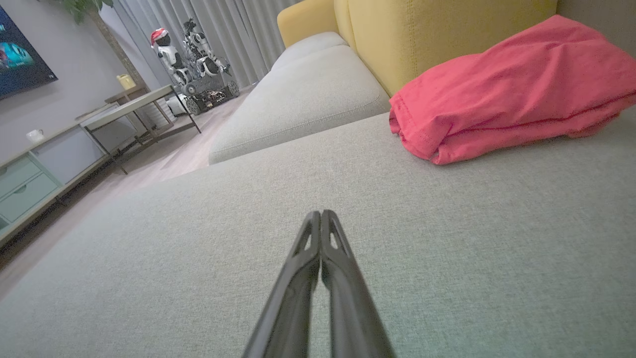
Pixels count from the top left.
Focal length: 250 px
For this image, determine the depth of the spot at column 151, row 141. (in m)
2.441 meters
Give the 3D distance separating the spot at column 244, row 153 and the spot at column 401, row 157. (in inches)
19.9 inches
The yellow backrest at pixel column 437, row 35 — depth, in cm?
47.3 centimeters
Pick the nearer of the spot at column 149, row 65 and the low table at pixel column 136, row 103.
The low table at pixel column 136, row 103
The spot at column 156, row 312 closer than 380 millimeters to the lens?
Yes
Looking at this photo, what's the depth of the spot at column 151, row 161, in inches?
81.7 inches
